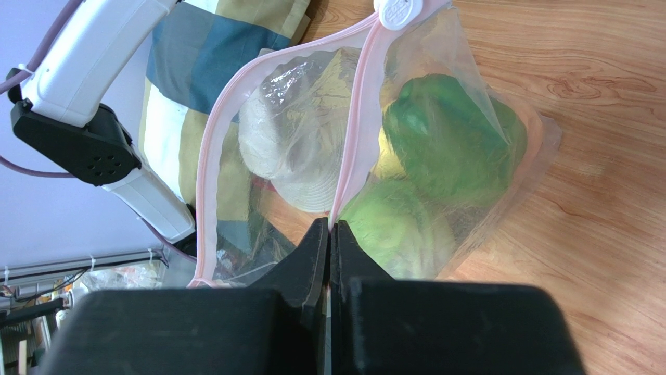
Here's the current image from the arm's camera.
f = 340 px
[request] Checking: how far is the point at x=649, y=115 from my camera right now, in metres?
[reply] Around 0.299 m.
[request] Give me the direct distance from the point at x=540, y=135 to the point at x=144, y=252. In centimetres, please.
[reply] Around 98.3 cm.
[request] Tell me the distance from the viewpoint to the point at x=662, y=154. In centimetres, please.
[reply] Around 29.4 cm.
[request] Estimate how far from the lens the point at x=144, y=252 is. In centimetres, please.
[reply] Around 94.5 cm.
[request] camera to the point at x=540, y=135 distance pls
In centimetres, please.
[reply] Around 35.2 cm.
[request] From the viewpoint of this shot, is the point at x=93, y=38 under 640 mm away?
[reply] Yep.
